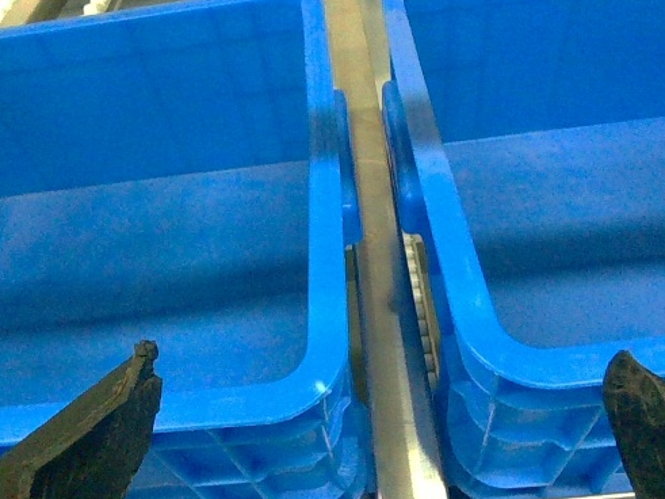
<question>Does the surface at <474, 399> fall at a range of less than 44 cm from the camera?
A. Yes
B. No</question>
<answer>A.</answer>
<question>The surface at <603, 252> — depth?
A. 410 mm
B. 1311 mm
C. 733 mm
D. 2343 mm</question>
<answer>A.</answer>
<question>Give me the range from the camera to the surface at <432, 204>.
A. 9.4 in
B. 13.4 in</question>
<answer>A.</answer>
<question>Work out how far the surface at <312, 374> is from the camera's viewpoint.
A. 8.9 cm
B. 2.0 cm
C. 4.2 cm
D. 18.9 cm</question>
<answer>D.</answer>
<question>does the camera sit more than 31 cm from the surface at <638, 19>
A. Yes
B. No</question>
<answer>A.</answer>
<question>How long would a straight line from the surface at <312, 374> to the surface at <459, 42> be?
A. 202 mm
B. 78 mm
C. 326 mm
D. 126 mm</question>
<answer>C.</answer>
